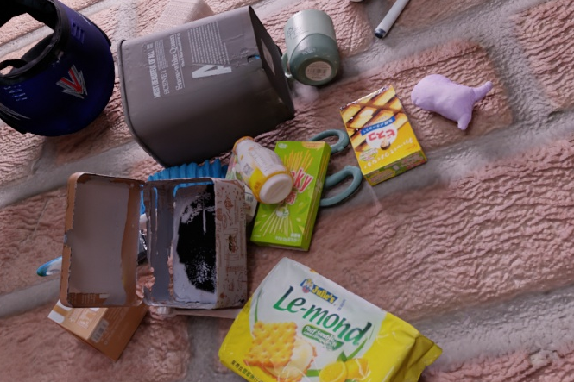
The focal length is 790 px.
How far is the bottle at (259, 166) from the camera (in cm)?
112.2
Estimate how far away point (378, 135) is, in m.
1.116
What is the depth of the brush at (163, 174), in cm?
119.3
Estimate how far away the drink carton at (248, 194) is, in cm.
118.0
